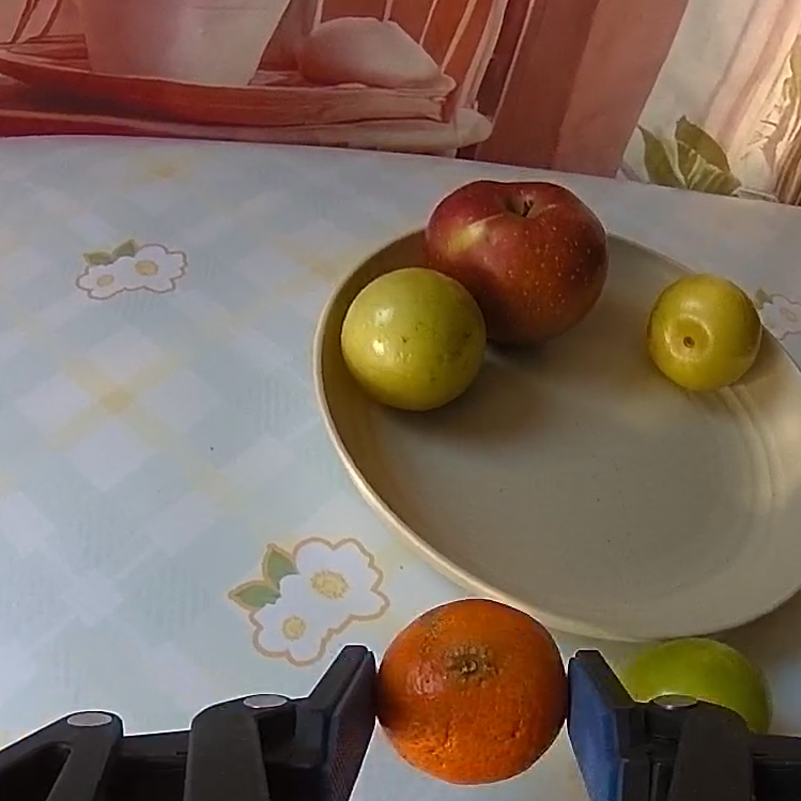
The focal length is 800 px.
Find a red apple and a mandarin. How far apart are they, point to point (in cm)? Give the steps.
Red apple: at (526, 247), depth ≈ 26.9 cm
Mandarin: at (473, 681), depth ≈ 14.1 cm
Offset across the image ≈ 11.8 cm
Depth offset = 26.9 - 14.1 = 12.8 cm
Straight-line distance = √(offset across the image² + depth offset²) = √(11.8² + 12.8²) = 17.4 cm
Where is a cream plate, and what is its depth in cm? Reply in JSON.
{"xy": [603, 498], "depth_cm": 27.6}
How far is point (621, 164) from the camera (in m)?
0.575
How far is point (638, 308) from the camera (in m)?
0.337
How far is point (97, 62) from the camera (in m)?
0.421
